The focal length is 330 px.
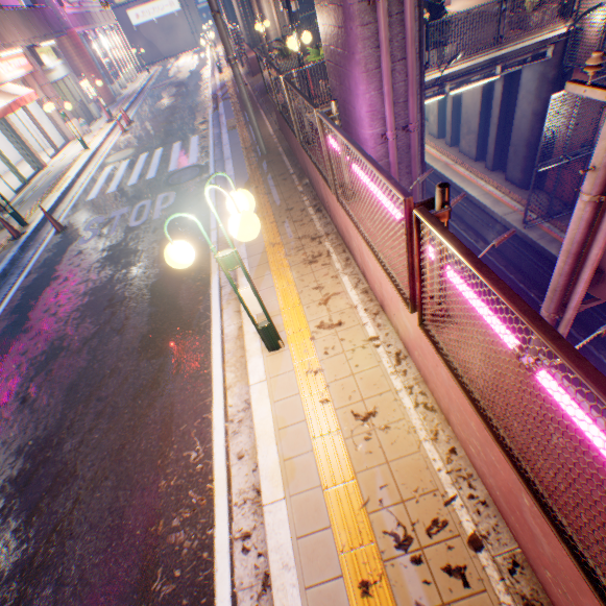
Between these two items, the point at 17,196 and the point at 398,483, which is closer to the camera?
the point at 398,483

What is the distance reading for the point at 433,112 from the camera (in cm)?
1982

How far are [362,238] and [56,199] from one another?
1261 cm

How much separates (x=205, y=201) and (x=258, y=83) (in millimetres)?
10892

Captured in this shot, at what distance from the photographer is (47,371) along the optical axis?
5.83 metres

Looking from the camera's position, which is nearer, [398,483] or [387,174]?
[387,174]

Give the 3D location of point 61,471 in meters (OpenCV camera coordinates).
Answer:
(-3.09, 2.16, 4.39)

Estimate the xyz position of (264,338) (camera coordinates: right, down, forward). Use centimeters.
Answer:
(-50, 46, 435)

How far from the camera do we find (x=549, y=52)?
35.8ft

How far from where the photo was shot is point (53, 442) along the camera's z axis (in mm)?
4748

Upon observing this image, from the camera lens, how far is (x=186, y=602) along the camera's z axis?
3.12 meters

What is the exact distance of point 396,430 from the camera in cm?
343

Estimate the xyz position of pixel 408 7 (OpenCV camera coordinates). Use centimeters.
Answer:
(198, -555, 606)

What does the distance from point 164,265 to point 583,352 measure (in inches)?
501

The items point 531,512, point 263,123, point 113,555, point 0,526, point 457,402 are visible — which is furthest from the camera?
point 263,123

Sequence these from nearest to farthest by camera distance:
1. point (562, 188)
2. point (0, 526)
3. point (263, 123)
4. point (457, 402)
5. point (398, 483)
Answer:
point (457, 402), point (398, 483), point (0, 526), point (263, 123), point (562, 188)

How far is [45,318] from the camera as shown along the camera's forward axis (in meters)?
7.01

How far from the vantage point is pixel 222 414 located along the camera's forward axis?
4339mm

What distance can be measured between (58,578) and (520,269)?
52.0 feet

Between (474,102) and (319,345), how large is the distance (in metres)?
17.7

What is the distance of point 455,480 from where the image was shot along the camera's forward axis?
9.83ft

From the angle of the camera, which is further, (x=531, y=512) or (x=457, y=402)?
(x=457, y=402)

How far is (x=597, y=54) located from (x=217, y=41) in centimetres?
4958
